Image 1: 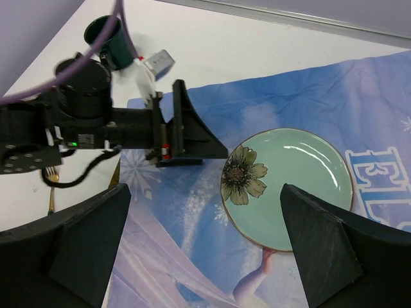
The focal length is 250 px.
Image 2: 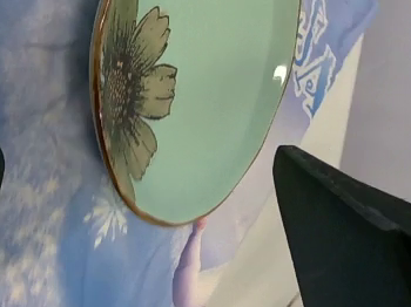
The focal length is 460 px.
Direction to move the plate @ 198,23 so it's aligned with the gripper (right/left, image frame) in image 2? left
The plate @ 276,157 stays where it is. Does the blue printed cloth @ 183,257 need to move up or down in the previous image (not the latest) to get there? up
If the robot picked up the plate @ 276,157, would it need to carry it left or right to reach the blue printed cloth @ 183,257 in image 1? left
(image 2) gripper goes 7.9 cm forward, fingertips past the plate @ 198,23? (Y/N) N
